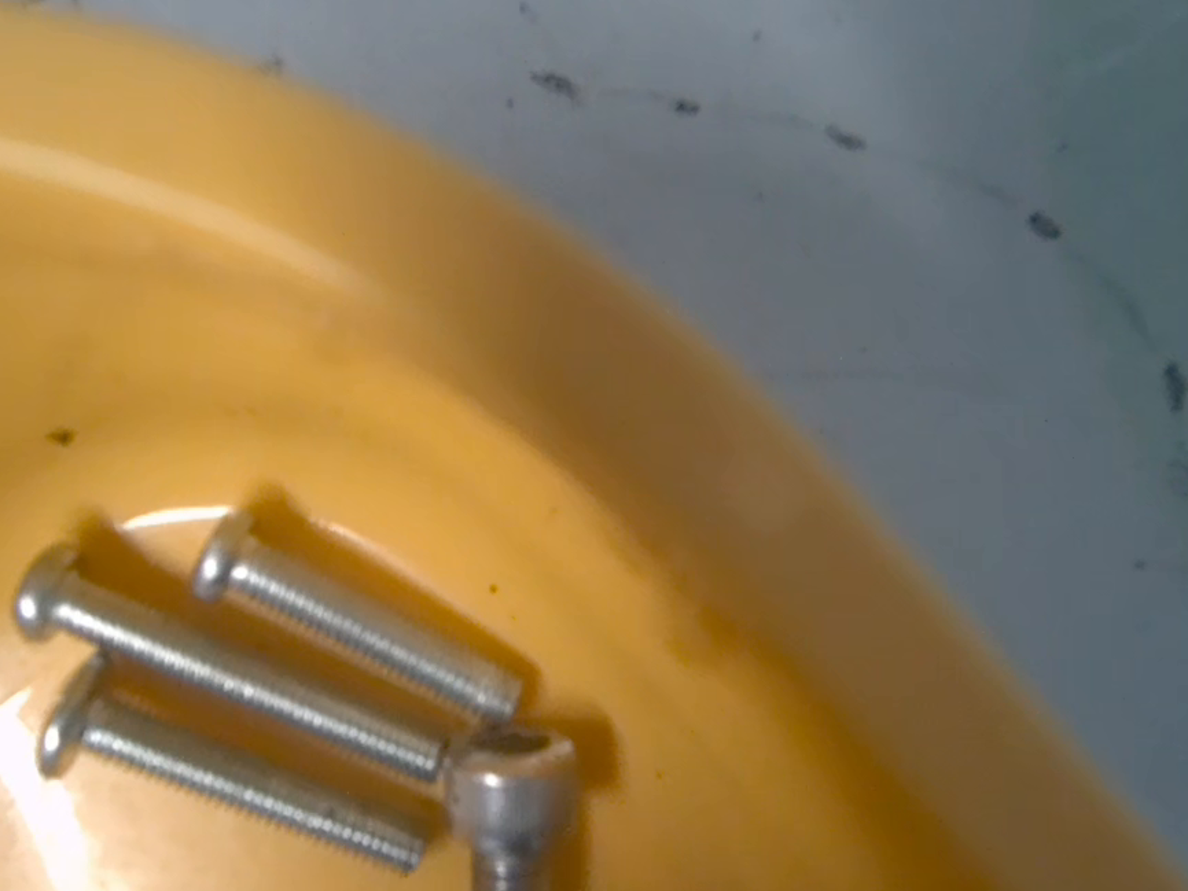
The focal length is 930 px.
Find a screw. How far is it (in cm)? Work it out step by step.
Pixel: (260, 571)
Opposite edges: (204, 544), (499, 720)
Size in the image = sqrt((499 - 204)^2 + (720 - 544)^2) = 344 px
Actual size: about 3.4 cm
Depth = focal length * actual size / size in the image = 930 * 3.4 / 344 = 9.2 cm
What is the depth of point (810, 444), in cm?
9.9
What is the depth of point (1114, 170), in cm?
9.9
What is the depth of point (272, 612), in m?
0.09
